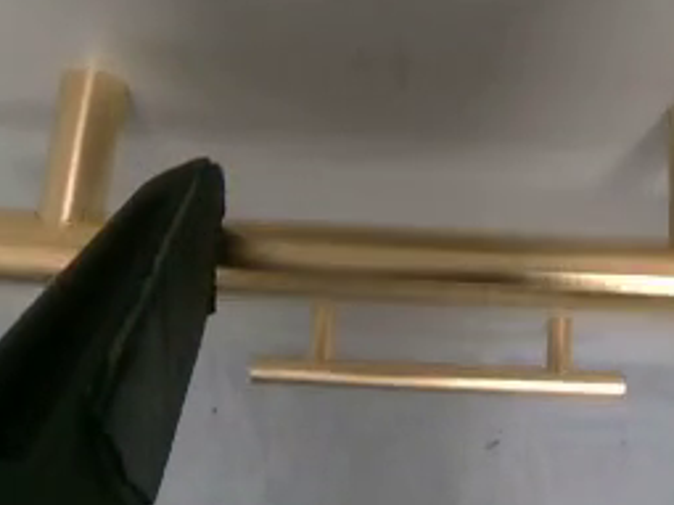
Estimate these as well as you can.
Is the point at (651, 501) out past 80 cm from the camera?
no

